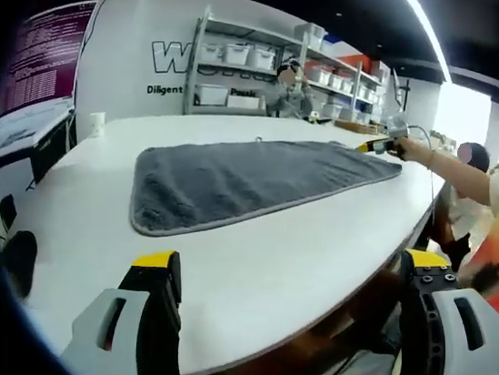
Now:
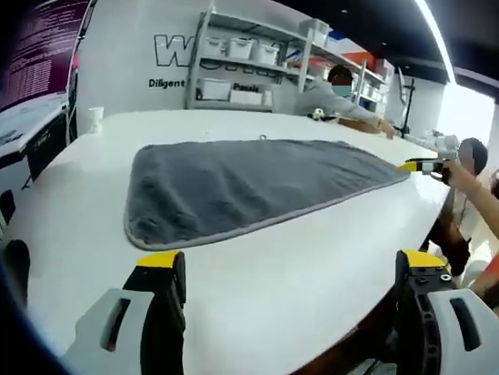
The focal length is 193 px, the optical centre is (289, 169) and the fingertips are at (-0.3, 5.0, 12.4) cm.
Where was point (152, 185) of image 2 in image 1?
[155, 181]
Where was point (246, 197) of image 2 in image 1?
[241, 191]
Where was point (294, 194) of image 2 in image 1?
[285, 188]
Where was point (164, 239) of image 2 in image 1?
[165, 226]
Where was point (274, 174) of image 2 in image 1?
[268, 171]
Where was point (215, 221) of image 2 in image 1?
[212, 211]
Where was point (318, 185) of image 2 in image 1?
[310, 180]
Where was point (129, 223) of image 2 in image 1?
[134, 213]
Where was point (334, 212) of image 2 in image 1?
[326, 204]
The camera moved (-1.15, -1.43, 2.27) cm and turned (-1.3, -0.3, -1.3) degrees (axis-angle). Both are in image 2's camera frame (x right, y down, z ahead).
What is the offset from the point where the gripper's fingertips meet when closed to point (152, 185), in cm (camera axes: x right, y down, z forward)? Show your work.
Same point in image 1: (155, 181)
Lens distortion: too large to triangulate
Estimated depth ≈ 22.5 cm
Right of the camera ≈ -19.5 cm
Down from the camera ≈ 2.3 cm
From the fingertips = (right, down, depth) - fingertips = (-19.5, 2.3, 22.5) - (-0.3, 5.0, 12.4) = (-19.2, -2.7, 10.1) cm
Between the fingers? no
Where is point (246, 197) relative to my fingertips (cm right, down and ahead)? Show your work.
Same point in image 1: (241, 191)
Lens distortion: too large to triangulate
Estimated depth ≈ 26.3 cm
Right of the camera = (x - centre x) × depth / focal length = (246 - 289) × 26.3 / 193 = -5.9 cm
Down from the camera = (y - centre y) × depth / focal length = (197 - 169) × 26.3 / 193 = 3.8 cm
From the fingertips = (right, down, depth) - fingertips = (-5.9, 3.8, 26.3) - (-0.3, 5.0, 12.4) = (-5.6, -1.2, 13.9) cm
Between the fingers? no
